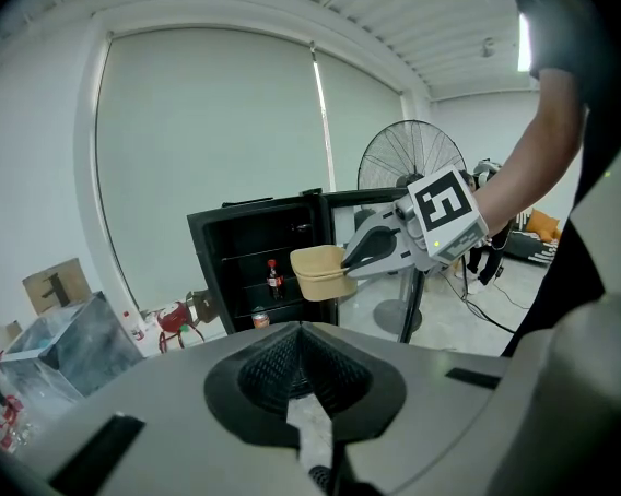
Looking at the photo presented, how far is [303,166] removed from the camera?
131.0cm

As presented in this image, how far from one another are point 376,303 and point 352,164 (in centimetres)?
146.5

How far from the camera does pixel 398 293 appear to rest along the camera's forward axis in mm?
630

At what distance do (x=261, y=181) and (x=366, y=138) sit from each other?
54.05 inches

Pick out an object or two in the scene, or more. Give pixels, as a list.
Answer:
- container (323, 272)
- fridge (256, 259)

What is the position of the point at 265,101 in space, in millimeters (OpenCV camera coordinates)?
(-342, -1167, 998)

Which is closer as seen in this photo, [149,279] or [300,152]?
[149,279]

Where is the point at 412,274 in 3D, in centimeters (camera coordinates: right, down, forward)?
(39.5, 10.6, 58.8)

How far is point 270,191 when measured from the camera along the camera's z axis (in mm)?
1205

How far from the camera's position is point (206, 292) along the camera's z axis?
914mm

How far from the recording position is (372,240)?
0.254 meters

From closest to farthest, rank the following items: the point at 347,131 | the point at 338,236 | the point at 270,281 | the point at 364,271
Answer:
the point at 364,271 → the point at 338,236 → the point at 270,281 → the point at 347,131

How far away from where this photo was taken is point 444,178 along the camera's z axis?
0.146m

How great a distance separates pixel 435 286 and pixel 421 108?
285.5 cm

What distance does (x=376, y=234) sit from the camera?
24.7cm

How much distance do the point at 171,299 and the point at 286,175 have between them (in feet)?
4.269

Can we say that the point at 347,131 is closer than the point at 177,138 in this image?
No

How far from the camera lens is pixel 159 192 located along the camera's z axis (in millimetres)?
778
